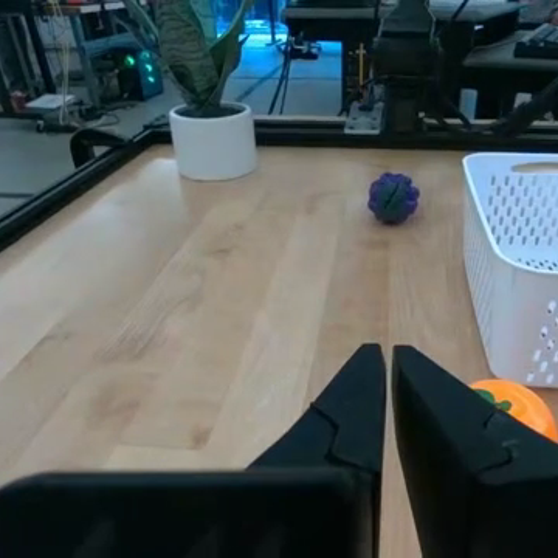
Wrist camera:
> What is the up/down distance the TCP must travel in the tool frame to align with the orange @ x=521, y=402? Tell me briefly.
Should be 75 millimetres down.
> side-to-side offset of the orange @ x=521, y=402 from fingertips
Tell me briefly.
Just about 71 millimetres right.
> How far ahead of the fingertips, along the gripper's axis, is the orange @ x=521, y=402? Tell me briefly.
102 millimetres ahead.
